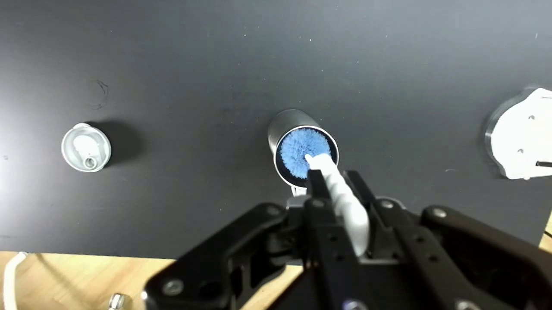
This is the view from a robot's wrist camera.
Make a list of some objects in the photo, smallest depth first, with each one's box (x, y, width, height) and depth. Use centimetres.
white plastic part: [61, 123, 50, 49], 60.4 cm
white plastic part: [486, 88, 66, 92], 65.0 cm

